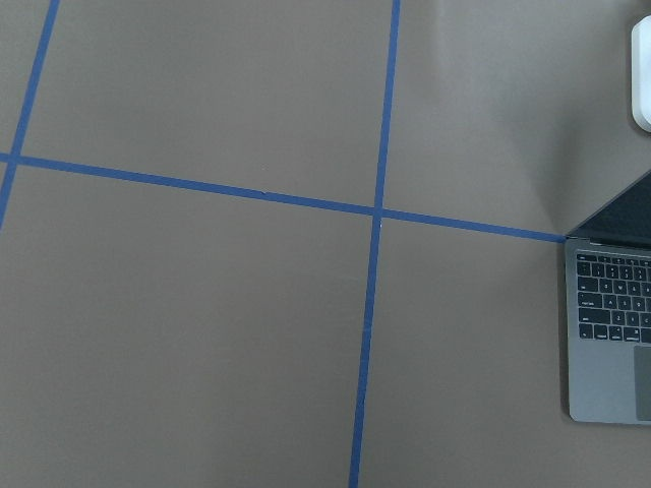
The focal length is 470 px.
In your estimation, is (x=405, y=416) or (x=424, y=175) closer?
(x=405, y=416)

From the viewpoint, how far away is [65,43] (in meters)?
0.54

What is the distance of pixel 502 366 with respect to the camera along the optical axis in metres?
0.54

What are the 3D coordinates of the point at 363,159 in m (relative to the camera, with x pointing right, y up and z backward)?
(0.045, 0.104, -0.563)

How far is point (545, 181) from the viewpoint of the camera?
0.59 m

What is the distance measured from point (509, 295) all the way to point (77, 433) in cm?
48.9

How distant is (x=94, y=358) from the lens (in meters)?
0.48

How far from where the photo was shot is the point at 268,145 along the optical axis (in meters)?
0.55

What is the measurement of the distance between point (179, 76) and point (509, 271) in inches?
17.76

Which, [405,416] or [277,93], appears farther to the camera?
[277,93]

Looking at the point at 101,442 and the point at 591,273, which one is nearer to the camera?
the point at 101,442

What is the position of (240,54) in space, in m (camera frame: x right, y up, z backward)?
(-0.102, 0.230, -0.565)

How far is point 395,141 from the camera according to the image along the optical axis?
0.57 m

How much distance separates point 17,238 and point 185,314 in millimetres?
192

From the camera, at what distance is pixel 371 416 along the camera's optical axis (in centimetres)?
51.1

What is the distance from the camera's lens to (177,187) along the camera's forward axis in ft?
1.73

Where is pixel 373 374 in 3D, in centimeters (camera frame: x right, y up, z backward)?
(5.3, -14.2, -51.9)

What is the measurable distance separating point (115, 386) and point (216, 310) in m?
0.12

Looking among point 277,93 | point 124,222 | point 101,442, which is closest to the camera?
point 101,442

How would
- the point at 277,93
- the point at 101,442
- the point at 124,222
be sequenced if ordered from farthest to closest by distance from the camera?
the point at 277,93 > the point at 124,222 > the point at 101,442

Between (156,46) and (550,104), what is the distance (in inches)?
19.57

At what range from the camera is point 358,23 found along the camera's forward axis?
595 millimetres

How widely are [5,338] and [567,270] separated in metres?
0.62
